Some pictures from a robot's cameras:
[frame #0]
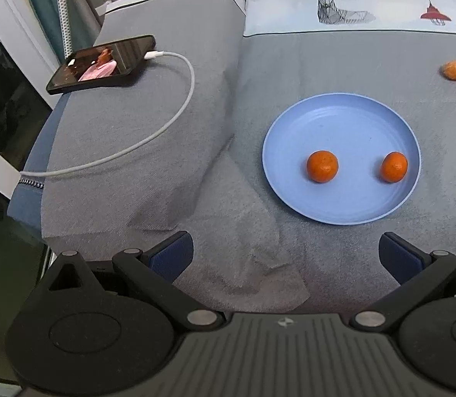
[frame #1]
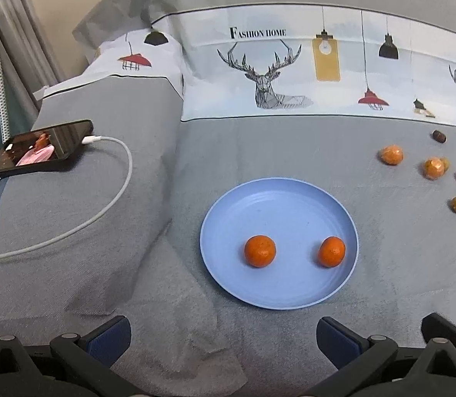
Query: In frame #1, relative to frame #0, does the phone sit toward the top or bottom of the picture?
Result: bottom
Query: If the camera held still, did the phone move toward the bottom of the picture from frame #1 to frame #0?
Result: no
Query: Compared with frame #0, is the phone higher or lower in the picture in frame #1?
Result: lower
